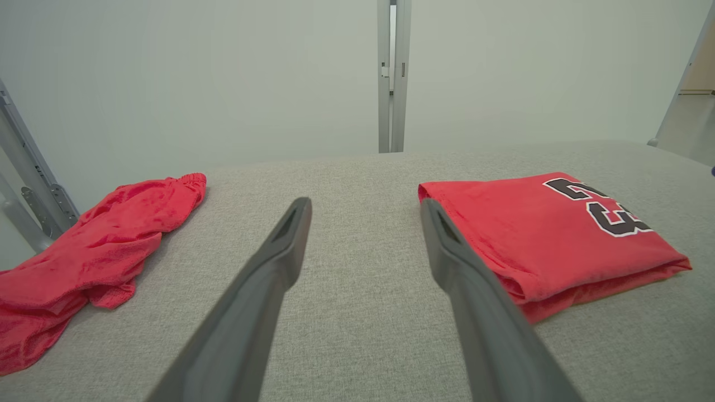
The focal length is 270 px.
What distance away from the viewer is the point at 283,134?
0.80 metres

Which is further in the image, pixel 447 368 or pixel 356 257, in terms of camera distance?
pixel 356 257

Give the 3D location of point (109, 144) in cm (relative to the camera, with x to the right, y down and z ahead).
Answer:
(-71.1, -13.6, 75.5)

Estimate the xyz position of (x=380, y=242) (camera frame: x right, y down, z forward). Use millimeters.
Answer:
(25, 54, 290)

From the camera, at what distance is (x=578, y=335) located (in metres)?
0.20

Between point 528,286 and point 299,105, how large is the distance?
0.71m

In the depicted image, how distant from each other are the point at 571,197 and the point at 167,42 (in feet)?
2.87

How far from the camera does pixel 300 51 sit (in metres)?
0.70

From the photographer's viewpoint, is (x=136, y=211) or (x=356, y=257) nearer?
(x=356, y=257)

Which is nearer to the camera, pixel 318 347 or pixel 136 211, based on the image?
pixel 318 347

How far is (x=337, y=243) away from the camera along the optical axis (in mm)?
292

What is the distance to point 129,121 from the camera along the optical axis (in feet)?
2.41

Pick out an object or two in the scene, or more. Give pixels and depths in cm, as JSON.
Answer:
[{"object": "folded garment", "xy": [531, 229], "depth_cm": 24.3}]

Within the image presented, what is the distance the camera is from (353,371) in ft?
0.63

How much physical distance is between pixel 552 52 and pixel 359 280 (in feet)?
2.88

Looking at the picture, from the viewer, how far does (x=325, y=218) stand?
32.9 centimetres

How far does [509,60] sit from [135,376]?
0.95 metres

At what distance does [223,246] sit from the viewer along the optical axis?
11.70 inches
